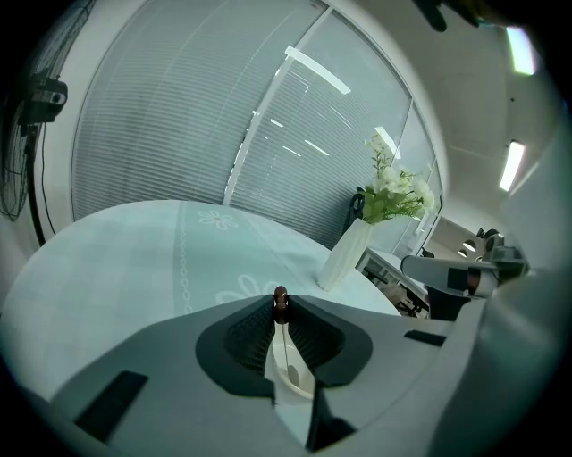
Find the real distance, not the image one, between the spot at (175, 236) and the spot at (293, 204). In centimeters, please. Reply in plain English. Roughly 63.9 centimeters in a straight line.
Is it the case that the spot at (229, 111) is closer to the camera than the spot at (381, 251)? yes
Which is the far one, the spot at (352, 261) or the spot at (293, 204)? Reply in plain English. The spot at (293, 204) is further away.
